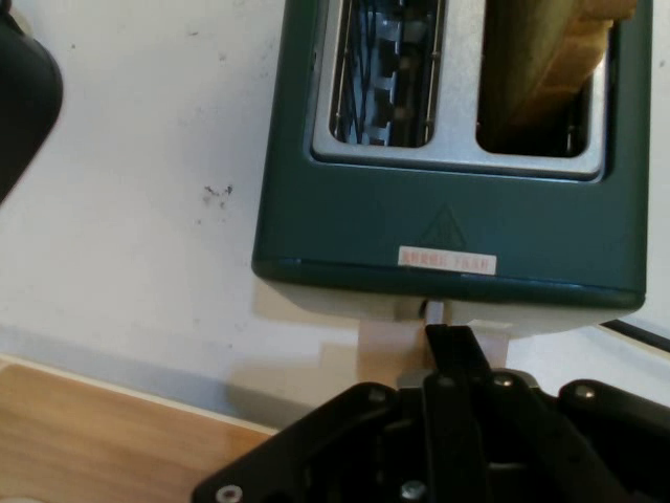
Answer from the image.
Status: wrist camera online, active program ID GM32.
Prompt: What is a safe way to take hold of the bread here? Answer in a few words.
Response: Grip its raised end gently.

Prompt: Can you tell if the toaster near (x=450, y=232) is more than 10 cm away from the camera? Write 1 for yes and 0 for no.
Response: 1

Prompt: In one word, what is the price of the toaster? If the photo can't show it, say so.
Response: Unknown

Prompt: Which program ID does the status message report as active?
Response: The active program ID is GM32.

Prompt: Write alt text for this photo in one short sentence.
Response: A robot gripper reaches toward the front of a dark green two-slot toaster with bread in one slot.

